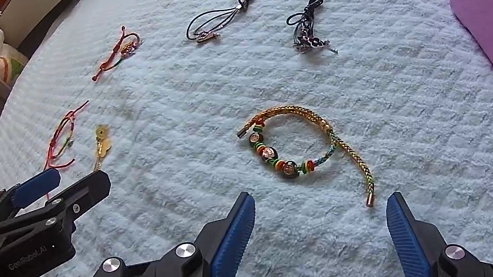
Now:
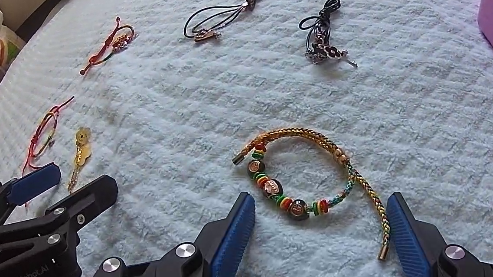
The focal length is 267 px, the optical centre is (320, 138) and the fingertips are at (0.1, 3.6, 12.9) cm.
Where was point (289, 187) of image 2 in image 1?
[283, 153]
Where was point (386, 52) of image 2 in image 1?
[363, 38]
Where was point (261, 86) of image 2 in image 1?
[257, 75]
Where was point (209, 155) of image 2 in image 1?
[216, 134]
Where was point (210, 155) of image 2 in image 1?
[217, 134]
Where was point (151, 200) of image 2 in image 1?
[168, 175]
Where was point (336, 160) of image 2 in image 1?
[321, 129]
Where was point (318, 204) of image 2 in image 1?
[306, 164]
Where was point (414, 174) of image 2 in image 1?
[387, 136]
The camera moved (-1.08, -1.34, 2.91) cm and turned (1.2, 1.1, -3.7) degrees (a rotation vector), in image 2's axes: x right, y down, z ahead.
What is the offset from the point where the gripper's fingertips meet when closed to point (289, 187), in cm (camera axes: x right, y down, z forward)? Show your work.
Same point in image 1: (283, 153)
Lens distortion: small
Without the rotation = (283, 153) rotated by (-1.2, -1.1, 3.7) degrees = (277, 156)
Parallax in y = 156 − 187 = -31 px
Pixels from centre = 156 − 138 = 18 px
Depth = (focal length × move down − pixels from centre × move ahead) ÷ parallax = (267 × (-1.34) − 18 × 2.91) ÷ (-31) = (-357.78 − 52.38) ÷ (-31) = -410.16 ÷ (-31) = 13.2 cm
Right of the camera = (x − centre x) × depth ÷ focal length = (289 − 320) × 13.2 ÷ 267 = -1.5 cm
Down from the camera = (y − centre y) × depth ÷ focal length = (187 − 138) × 13.2 ÷ 267 = 2.4 cm
From the fingertips = (right, down, depth) − fingertips = (-1.5, 2.4, 13.2) − (0.1, 3.6, 12.9) = (-1.6, -1.2, 0.3) cm
Would the fingertips close on that exact spot? maybe
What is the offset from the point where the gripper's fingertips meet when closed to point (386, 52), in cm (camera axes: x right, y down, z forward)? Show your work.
Same point in image 1: (363, 38)
Lens distortion: small
Without the rotation = (363, 38) rotated by (-1.2, -1.1, 3.7) degrees = (364, 47)
Parallax in x = 364 − 386 = -22 px
Pixels from centre = 364 − 320 = 44 px
Depth = (focal length × move right − pixels from centre × move ahead) ÷ parallax = (267 × (-1.08) − 44 × 2.91) ÷ (-22) = (-288.36 − 128.04) ÷ (-22) = -416.4 ÷ (-22) = 18.9 cm
Right of the camera ≈ 4.9 cm
Down from the camera ≈ -6.4 cm
From the fingertips = (right, down, depth) − fingertips = (4.9, -6.4, 18.9) − (0.1, 3.6, 12.9) = (4.8, -10.0, 6.0) cm
Would the fingertips close on that exact spot? no
